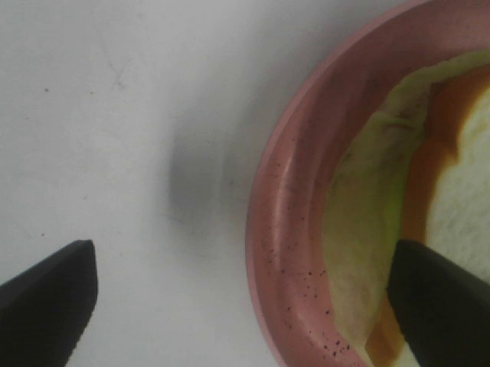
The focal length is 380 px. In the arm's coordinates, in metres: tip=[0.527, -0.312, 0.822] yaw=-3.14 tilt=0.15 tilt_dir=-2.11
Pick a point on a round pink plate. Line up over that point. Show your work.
Round pink plate: pixel (424, 32)
Where the gripper would land: (230, 198)
Offset right in the image ~ 0.081 m
Offset up in the image ~ 0.078 m
Image right, in the arm's axes = (cos(yaw), sin(yaw)) = (cos(-3.14), sin(-3.14)) = (-1.000, -0.002)
Image up, in the arm's axes = (-sin(yaw), cos(yaw)) = (0.002, -1.000)
Move = offset right * image right + offset up * image up = 0.081 * (-1.000, -0.002) + 0.078 * (0.002, -1.000) = (-0.081, -0.078) m
Target = tip + move = (0.527, -0.312) + (-0.081, -0.078) = (0.446, -0.390) m
Length of the move = sqrt((-0.081)**2 + (-0.078)**2) = 0.112 m
Lined up before moving (within 0.02 m)? 0.112 >= 0.02, so no
